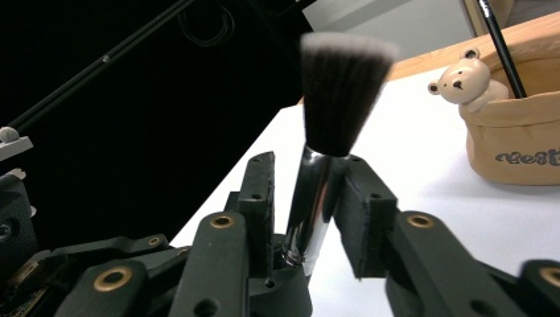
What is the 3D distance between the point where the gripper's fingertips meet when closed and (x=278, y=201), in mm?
274

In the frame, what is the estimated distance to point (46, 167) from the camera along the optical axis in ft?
3.35

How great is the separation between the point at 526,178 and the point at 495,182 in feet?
0.09

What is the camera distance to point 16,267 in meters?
0.11

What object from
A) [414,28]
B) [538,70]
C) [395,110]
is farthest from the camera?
[414,28]

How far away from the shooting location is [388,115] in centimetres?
36.9

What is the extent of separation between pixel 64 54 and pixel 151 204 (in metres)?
0.65

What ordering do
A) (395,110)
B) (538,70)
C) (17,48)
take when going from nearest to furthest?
(538,70) < (395,110) < (17,48)

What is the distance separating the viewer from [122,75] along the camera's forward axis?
1157 mm

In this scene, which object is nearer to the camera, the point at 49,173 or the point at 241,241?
the point at 241,241

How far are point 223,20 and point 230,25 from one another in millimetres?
39

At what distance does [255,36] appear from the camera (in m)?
1.52

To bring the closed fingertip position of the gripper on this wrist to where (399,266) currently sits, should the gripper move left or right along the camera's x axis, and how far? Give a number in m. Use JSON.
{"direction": "right", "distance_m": 0.019}

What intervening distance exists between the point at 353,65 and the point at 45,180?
4.213 ft

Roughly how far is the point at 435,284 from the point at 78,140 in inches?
50.72

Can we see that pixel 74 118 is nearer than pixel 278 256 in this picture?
No

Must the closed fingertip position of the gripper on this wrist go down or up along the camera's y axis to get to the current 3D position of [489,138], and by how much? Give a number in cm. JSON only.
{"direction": "up", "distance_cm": 2.2}

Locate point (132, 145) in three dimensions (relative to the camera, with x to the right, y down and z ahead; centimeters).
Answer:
(-60.7, -5.6, 118.7)

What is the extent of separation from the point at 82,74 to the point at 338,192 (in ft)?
4.14

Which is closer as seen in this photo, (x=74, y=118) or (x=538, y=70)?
(x=538, y=70)

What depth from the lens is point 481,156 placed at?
0.661 ft

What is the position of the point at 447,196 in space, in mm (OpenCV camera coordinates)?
(138, 30, 234)

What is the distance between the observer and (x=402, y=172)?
284 millimetres

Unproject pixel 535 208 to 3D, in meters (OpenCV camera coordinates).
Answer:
(0.169, 0.032, 0.187)

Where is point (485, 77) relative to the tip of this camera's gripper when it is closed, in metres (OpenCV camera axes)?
(0.112, -0.056, 0.054)

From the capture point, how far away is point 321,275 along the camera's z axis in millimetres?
254

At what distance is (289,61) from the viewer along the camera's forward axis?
151.5 cm
